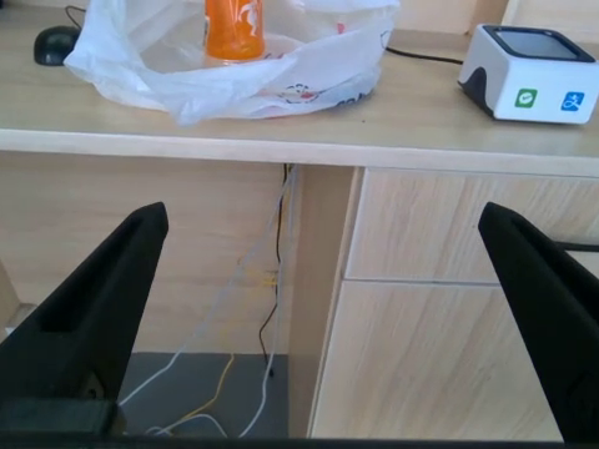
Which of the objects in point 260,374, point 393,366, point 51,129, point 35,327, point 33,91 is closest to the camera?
point 35,327

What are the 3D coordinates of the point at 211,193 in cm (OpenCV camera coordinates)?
(-19.6, -6.6, 90.6)

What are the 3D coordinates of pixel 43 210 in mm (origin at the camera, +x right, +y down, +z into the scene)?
(-590, -32, 929)

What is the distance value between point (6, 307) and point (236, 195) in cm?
68.3

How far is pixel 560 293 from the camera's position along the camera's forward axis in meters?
0.093

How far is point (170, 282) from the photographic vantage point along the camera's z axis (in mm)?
1077

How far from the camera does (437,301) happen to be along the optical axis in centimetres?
45.9

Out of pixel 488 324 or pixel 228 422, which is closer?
pixel 488 324

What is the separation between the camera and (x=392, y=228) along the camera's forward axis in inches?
15.42

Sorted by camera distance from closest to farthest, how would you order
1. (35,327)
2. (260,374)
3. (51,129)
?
(35,327) < (51,129) < (260,374)

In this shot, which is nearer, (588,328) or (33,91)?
(588,328)

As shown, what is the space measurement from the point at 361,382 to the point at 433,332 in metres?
0.123

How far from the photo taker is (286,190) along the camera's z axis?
34.58 inches

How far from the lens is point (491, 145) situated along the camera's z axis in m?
0.358

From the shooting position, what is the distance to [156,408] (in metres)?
1.113

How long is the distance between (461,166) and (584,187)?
12.5 cm

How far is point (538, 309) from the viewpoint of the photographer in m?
0.101

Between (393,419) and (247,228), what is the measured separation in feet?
1.734

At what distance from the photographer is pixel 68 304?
0.283 ft

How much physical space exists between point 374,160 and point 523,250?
23.9 cm

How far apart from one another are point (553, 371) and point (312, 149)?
0.259 metres

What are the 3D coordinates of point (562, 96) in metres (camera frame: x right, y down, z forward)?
(0.250, -0.122, 0.391)

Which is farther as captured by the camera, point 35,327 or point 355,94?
point 355,94
